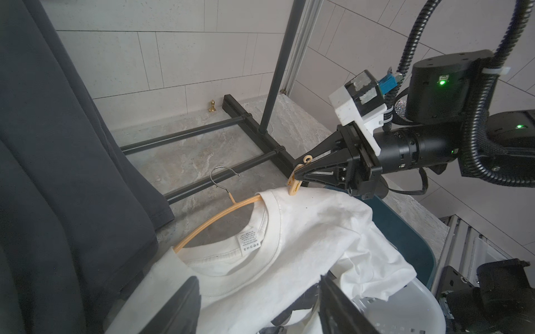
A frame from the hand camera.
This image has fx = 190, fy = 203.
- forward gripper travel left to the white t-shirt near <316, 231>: 5.9 inches.
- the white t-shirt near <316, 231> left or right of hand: Right.
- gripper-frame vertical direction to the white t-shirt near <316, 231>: Down.
